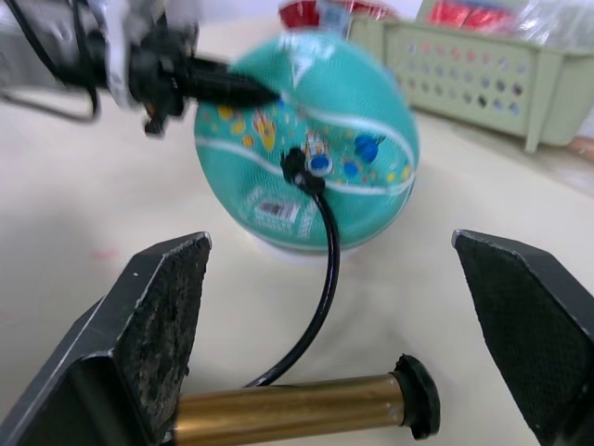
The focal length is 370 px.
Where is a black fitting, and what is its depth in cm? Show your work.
Position in the image: (418, 386)
Edges: (404, 399), (437, 391)
Size in pixels = √((437 - 404)² + (399 - 391)²) = 34 px
True size ≈ 2.0 cm
Depth = focal length · true size / size in pixels = 370 · 2.0 / 34 = 21.8 cm
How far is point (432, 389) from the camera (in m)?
0.214
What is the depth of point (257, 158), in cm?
27.8
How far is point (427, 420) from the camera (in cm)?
20.9
